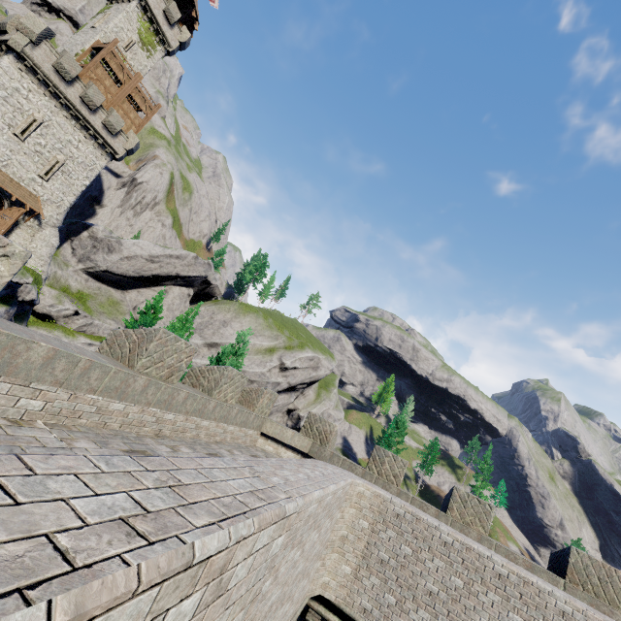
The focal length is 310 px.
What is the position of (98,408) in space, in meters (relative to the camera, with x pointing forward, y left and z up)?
(5.37, 3.67, -1.69)

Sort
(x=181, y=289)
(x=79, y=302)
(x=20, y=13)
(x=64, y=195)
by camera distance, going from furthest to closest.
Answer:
(x=20, y=13), (x=181, y=289), (x=79, y=302), (x=64, y=195)

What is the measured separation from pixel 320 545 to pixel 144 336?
214 inches

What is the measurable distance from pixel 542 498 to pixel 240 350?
3561 inches

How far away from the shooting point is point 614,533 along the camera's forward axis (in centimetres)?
7125

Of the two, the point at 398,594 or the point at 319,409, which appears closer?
the point at 398,594

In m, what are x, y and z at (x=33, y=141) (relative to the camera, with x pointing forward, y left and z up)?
(27.09, 24.17, 14.77)

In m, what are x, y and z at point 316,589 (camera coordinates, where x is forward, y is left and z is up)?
(6.96, -0.14, -6.25)

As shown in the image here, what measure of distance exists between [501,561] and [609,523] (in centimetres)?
10284

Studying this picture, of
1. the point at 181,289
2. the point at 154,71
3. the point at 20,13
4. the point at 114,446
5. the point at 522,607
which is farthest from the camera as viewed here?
the point at 154,71

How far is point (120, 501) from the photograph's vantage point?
1626 millimetres

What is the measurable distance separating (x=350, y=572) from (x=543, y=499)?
90.9 metres

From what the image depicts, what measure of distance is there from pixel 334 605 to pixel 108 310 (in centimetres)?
4083

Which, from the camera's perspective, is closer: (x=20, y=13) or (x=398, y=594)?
(x=398, y=594)

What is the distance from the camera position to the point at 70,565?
1090 millimetres

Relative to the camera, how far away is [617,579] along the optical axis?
30.0 ft

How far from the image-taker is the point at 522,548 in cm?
6488

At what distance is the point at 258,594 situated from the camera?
9.71ft

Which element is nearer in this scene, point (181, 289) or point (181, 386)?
point (181, 386)

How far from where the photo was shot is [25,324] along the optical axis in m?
27.7

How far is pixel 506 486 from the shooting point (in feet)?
258

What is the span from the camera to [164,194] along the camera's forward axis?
62656 mm

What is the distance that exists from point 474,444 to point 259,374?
204ft
